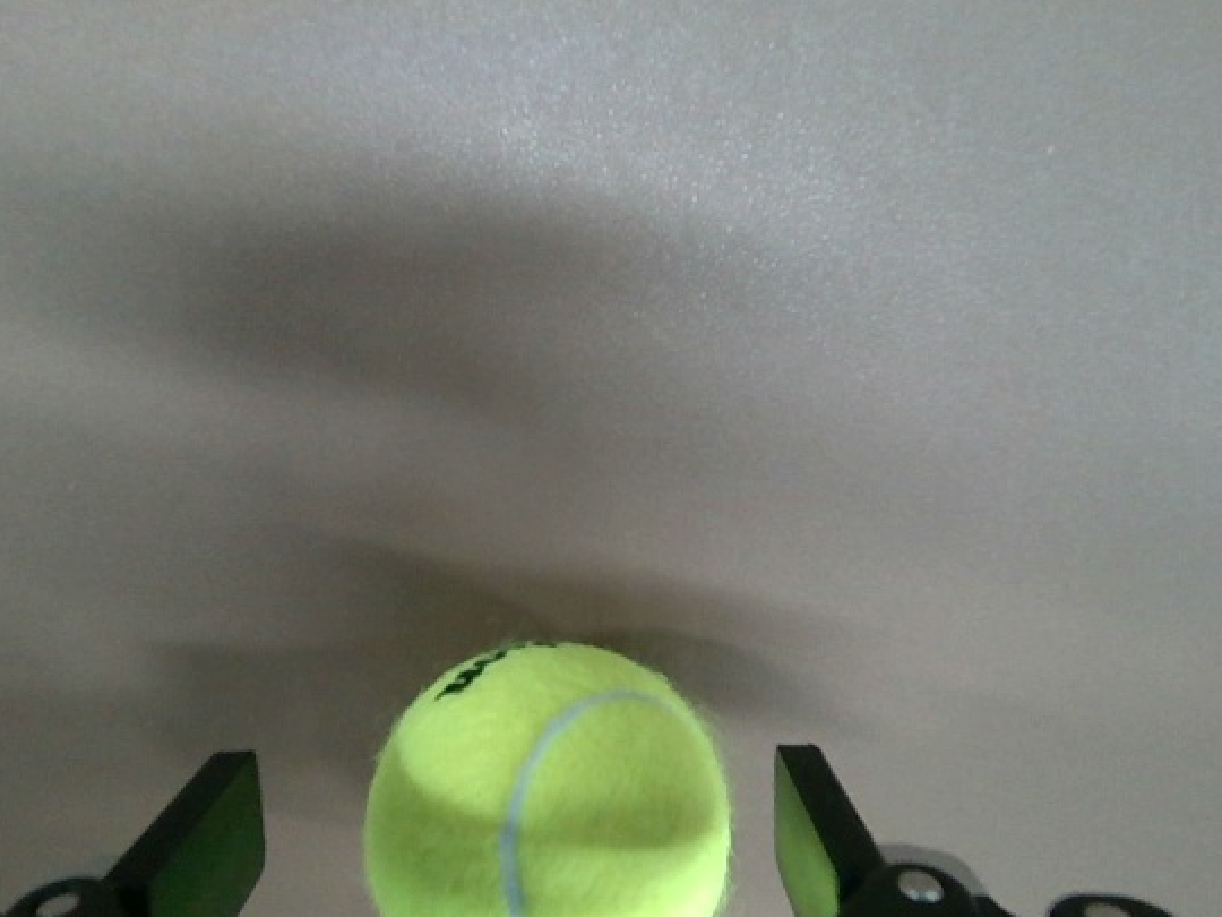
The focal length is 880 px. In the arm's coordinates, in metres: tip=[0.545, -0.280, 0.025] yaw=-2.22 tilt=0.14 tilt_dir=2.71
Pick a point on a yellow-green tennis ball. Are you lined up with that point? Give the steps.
Yellow-green tennis ball: pixel (551, 820)
Where the gripper would land: (520, 779)
Gap right in the image ≈ 0.005 m
Gap up in the image ≈ 0.014 m (measured parallel to the ground, though from here the point appears below the landing spot)
Image right, in the arm's axes = (cos(yaw), sin(yaw)) = (cos(-2.22), sin(-2.22)) = (-0.605, -0.797)
Image up, in the arm's axes = (-sin(yaw), cos(yaw)) = (0.797, -0.605)
Move = gap right · image right + gap up · image up = 0.005 · (-0.605, -0.797) + 0.014 · (0.797, -0.605) = (0.008, -0.012) m
New position = tip + move = (0.545, -0.280) + (0.008, -0.012) = (0.553, -0.292) m
Length of the move = √(0.008² + (-0.012)²) = 0.014 m
Lined up (within 0.02 m)? 0.014 < 0.02, so yes
